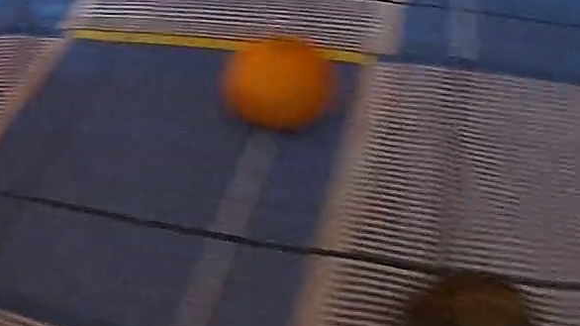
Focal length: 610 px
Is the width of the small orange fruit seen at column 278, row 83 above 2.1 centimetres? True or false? True.
